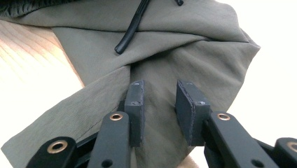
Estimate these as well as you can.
From the camera, how far is the black drawstring at pixel (131, 29)? (Unit: inches) Number only.
5.9
From the camera, how far is the spot at (67, 21)? (Unit: inches) Number only.
6.4
From the camera, how far is the spot at (100, 159)? (Unit: inches) Number only.
1.9
From the camera, how far is the spot at (145, 155)? (Unit: inches) Number only.
3.5
From the camera, how far is the spot at (137, 120)? (Unit: inches) Number only.
2.9
From the camera, how far is the spot at (95, 80)? (Unit: inches) Number only.
4.5
